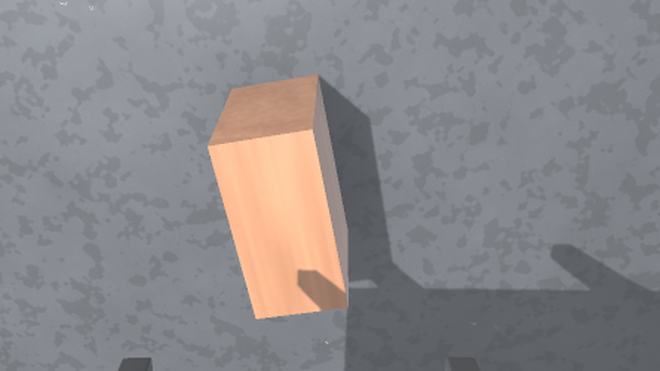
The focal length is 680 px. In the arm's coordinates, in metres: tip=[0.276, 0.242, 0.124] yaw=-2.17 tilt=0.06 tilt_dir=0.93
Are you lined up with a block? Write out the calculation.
Block: at (282, 196)
Spot straight below the gripper: (313, 186)
Offset right in the picture ≈ -0.012 m
Offset up in the picture ≈ -0.004 m
Picture right, in the arm's axes = (cos(yaw), sin(yaw)) = (cos(-2.17), sin(-2.17)) = (-0.564, -0.826)
Picture up, in the arm's axes = (-sin(yaw), cos(yaw)) = (0.826, -0.564)
Move = offset right × picture right + offset up × picture up = -0.012 × (-0.564, -0.826) + (-0.004) × (0.826, -0.564) = (0.003, 0.012) m
New position = tip + move = (0.276, 0.242) + (0.003, 0.012) = (0.279, 0.254) m
Length of the move = √(0.003² + 0.012²) = 0.012 m
Lined up (within 0.02 m)? 0.012 < 0.02, so yes
